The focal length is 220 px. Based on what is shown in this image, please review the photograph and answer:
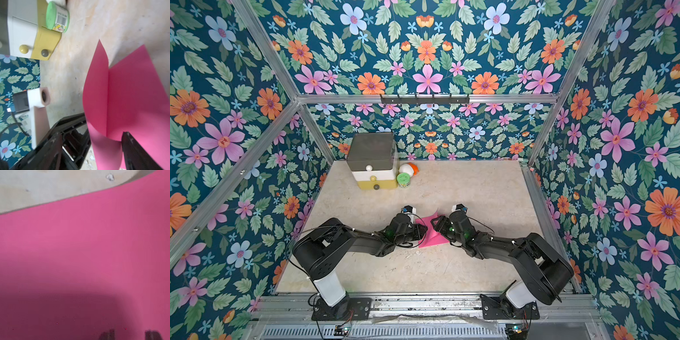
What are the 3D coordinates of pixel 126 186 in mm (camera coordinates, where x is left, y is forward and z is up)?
(-22, 112, 34)

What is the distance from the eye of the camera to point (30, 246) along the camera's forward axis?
0.092 metres

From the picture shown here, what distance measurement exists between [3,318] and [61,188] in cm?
5.3

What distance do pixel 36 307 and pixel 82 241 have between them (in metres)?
0.029

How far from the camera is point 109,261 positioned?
0.103 m

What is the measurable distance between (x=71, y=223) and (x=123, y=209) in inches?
1.08

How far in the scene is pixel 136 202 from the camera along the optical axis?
0.109 metres

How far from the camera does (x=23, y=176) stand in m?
0.094

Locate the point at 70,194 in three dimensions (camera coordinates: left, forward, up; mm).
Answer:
(6, 102, 26)

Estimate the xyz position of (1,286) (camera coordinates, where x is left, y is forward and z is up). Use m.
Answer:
(0.028, 0.089, -0.010)

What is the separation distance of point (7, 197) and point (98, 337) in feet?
0.211

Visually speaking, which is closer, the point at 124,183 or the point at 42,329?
the point at 42,329

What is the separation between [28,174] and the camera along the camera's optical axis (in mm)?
95

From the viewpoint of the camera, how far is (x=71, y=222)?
99mm

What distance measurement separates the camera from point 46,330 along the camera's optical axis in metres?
0.092

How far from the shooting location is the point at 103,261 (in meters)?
0.102

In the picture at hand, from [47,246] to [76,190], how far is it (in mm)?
29

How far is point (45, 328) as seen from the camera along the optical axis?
3.63 inches

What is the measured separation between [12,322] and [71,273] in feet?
0.084
